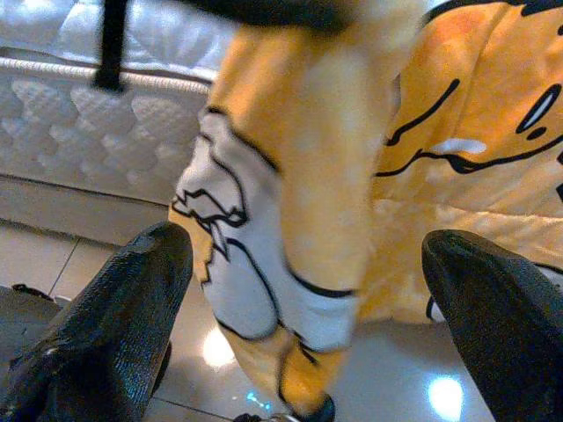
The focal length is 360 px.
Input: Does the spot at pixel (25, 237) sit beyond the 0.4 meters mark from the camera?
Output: Yes
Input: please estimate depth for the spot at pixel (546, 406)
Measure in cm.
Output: 6.1 centimeters
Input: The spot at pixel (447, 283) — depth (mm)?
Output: 90 millimeters
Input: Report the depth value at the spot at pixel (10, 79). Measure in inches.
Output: 13.4 inches
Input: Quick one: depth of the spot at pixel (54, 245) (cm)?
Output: 81.6 centimeters
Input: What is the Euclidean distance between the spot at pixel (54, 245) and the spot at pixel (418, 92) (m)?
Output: 0.865 meters
